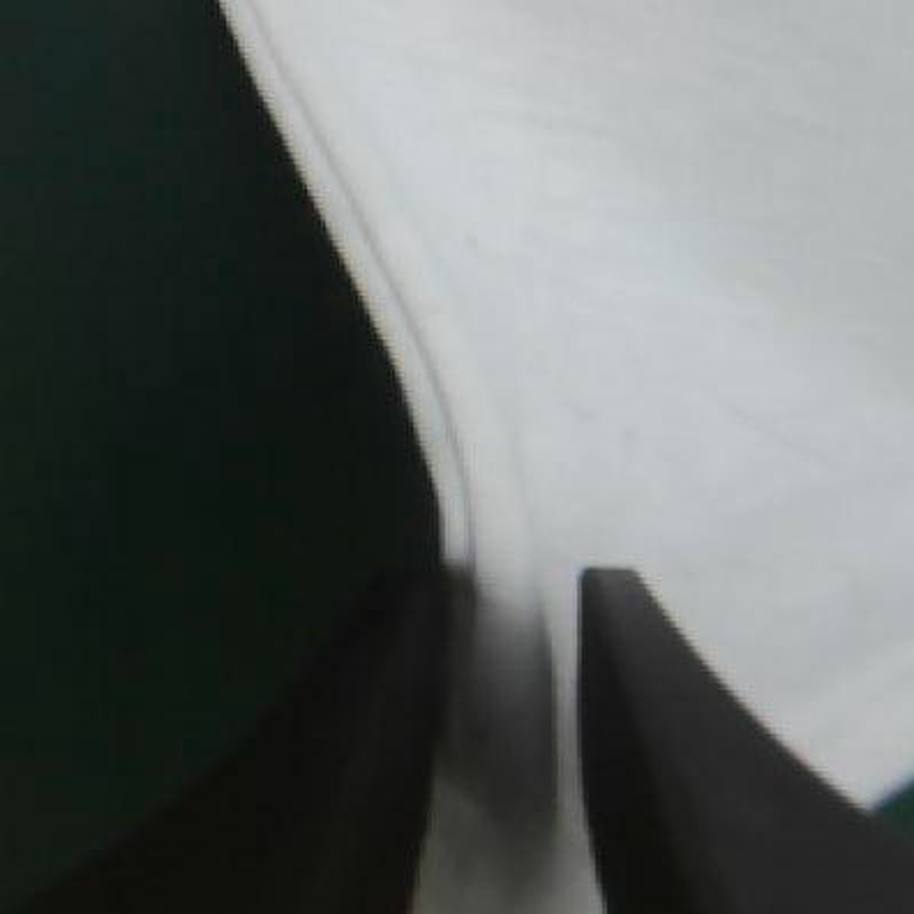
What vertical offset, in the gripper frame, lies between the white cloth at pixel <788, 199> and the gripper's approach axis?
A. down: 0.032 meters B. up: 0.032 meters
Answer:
B
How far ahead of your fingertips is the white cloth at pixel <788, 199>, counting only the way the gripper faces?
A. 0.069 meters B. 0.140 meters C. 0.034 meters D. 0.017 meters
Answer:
A
